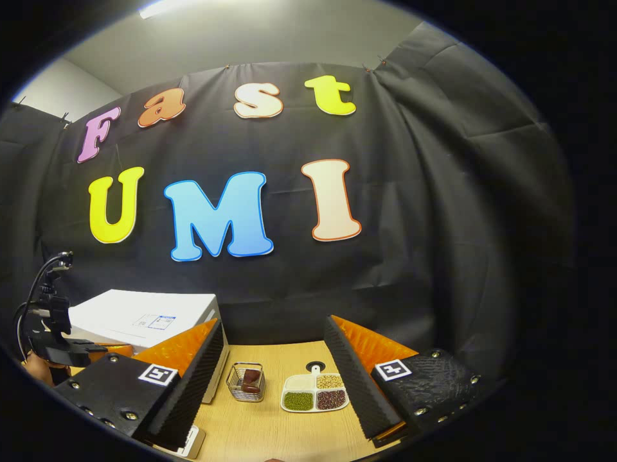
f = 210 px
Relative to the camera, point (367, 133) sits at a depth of 0.696 m.
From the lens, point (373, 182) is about 0.695 m away.
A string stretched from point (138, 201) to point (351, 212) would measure 0.746 m.
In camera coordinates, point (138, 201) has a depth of 0.523 m.
